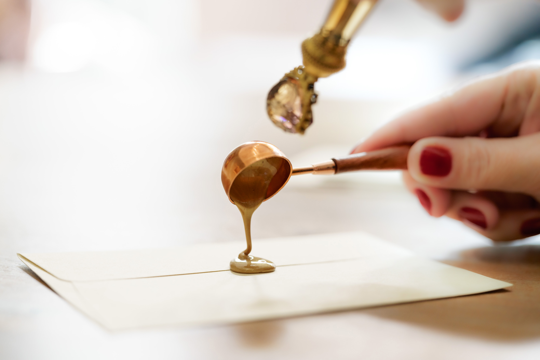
What's the depth to the cream envelope? (Unit: mm)
224 millimetres
Give an estimate of the distance between the copper wax melting spoon seen at 281,178 and the cream envelope seen at 248,296. (Unit: mm)
63 millimetres
I need the actual distance from the point at 515,78 to the point at 339,34, not the on-screen one. (Unit: mm)
105 millimetres
The point at 505,97 to the point at 474,216, how far? (Unit: mm)
61 millimetres
Is the copper wax melting spoon out past 700 millimetres from the camera? Answer yes or no.
no
